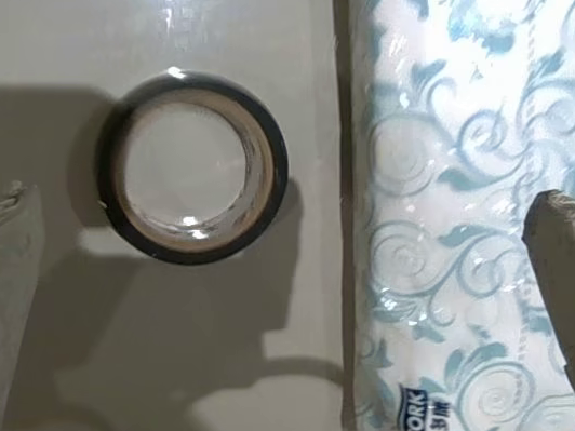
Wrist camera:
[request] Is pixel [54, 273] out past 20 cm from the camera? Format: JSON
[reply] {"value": true}
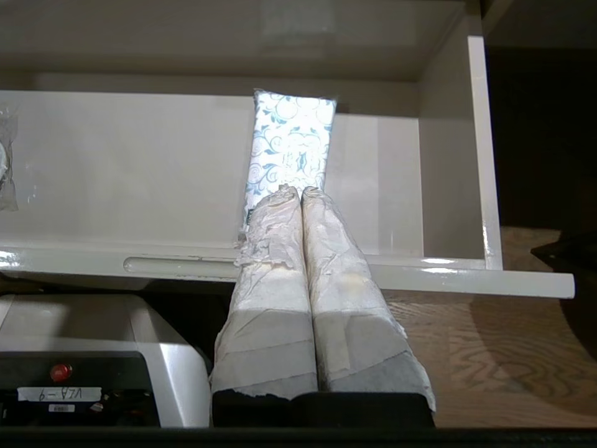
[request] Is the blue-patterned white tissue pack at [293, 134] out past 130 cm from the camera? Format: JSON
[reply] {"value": false}
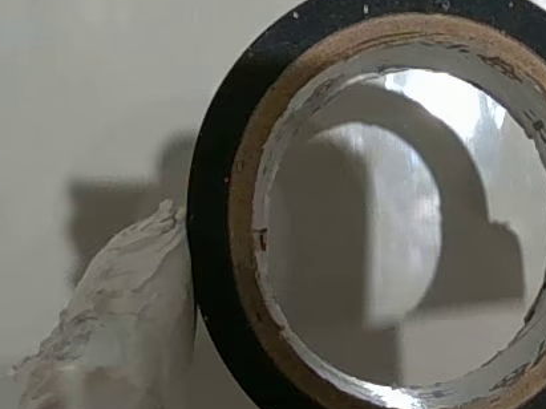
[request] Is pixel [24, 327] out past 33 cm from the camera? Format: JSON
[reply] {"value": true}
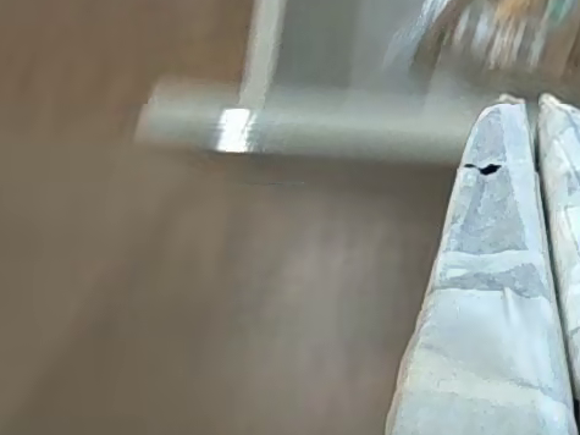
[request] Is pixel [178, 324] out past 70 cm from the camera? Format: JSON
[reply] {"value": true}
